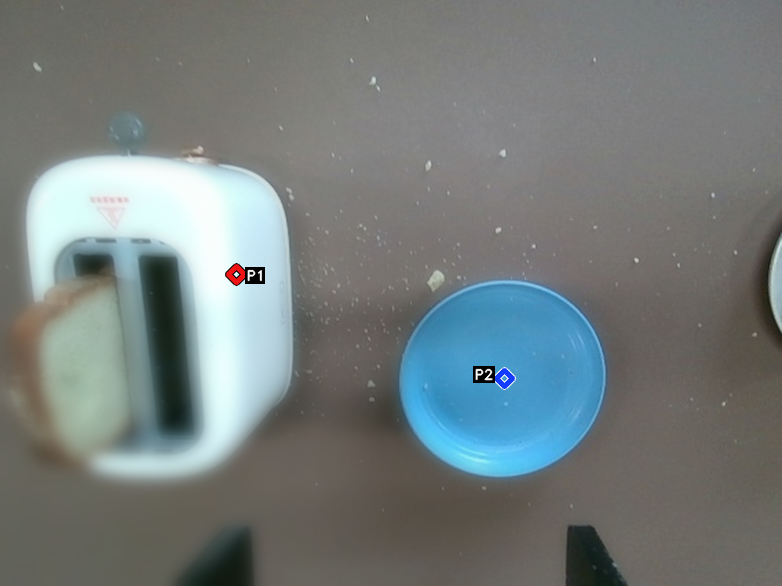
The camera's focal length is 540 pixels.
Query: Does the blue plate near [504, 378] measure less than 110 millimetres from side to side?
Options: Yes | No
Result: No
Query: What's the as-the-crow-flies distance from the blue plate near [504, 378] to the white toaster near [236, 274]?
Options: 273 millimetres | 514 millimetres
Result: 273 millimetres
